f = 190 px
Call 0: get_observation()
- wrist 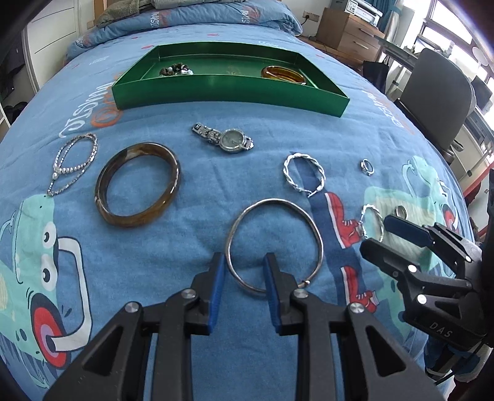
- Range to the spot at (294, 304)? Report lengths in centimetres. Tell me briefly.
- About 7.4 cm from the camera.
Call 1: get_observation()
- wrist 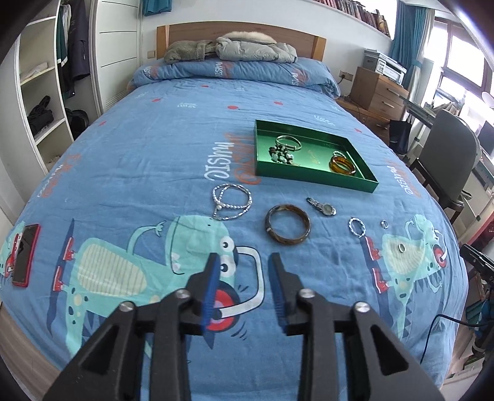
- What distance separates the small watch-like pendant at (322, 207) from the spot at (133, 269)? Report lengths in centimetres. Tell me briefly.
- Estimated: 33.3 cm.
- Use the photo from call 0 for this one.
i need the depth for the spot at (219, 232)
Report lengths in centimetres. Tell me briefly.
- 12.5 cm or so.
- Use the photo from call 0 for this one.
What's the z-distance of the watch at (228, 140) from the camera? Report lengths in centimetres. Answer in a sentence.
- The watch at (228, 140) sits about 15.6 cm away.
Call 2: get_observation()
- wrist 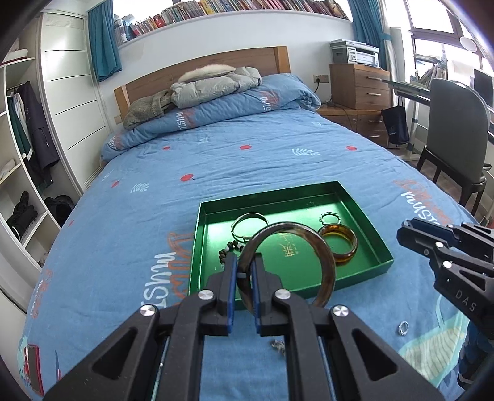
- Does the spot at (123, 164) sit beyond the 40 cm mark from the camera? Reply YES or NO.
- YES
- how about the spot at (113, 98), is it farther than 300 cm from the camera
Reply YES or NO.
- NO
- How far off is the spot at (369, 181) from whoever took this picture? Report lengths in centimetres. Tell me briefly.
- Approximately 40.6 cm.
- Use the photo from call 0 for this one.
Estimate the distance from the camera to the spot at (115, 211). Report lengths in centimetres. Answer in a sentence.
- The spot at (115, 211) sits about 12.1 cm away.
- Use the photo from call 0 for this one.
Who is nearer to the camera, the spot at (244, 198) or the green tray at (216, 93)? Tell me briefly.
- Going with the spot at (244, 198).
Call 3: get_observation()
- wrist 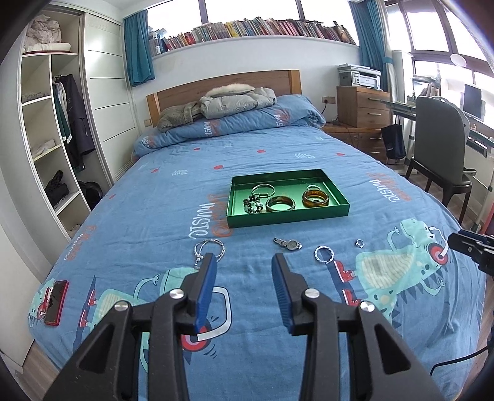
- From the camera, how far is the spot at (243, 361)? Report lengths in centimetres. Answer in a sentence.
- The depth is 20.7 cm.
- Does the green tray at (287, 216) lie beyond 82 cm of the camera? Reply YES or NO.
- NO
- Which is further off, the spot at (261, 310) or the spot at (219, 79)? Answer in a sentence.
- The spot at (219, 79) lies farther out.
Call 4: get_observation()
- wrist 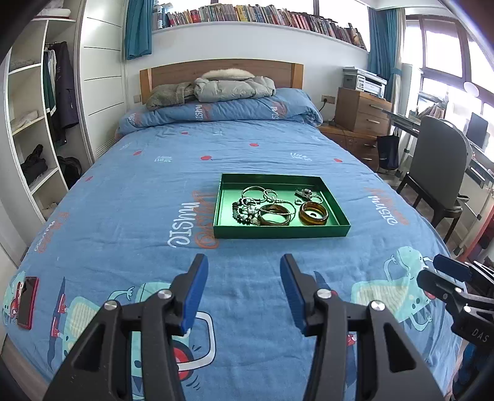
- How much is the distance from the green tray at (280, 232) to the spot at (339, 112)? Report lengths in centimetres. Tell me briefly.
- Estimated: 192.7 cm.
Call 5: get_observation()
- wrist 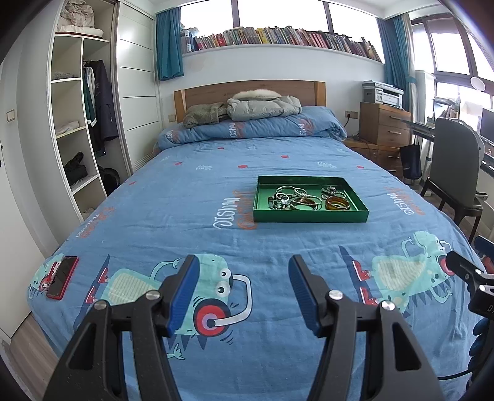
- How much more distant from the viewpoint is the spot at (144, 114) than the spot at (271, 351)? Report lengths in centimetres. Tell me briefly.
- Around 128.0 cm, I think.
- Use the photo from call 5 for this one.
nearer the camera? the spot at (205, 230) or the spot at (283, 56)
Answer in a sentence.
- The spot at (205, 230) is closer to the camera.
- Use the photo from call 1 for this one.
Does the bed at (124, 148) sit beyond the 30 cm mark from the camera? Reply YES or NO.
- YES
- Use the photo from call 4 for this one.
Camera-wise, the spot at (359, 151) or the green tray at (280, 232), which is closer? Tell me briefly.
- The green tray at (280, 232), by the look of it.
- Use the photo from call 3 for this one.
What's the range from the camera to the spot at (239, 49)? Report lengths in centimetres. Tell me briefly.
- Around 139.8 cm.
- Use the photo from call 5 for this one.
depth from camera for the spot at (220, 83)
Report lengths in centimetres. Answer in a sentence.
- The depth is 159.4 cm.
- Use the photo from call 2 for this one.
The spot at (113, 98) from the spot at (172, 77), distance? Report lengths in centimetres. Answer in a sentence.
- I get 64.5 cm.
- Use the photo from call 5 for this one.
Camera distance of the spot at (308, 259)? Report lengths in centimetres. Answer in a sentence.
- I'd say 34.4 cm.
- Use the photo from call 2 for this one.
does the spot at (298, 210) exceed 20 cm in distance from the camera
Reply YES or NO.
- YES
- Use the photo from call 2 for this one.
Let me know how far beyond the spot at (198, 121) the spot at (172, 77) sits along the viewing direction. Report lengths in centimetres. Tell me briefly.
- Looks like 17.9 cm.
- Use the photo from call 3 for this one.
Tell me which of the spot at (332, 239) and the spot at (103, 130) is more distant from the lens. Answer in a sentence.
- The more distant is the spot at (103, 130).
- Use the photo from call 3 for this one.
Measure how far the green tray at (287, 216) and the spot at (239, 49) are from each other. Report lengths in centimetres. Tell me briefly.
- Estimated: 186.6 cm.
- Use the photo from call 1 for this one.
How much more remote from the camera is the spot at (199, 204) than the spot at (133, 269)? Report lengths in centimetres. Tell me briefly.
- Estimated 8.3 cm.
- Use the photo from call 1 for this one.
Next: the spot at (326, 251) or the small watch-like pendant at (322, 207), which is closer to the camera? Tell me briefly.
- Looks like the spot at (326, 251).
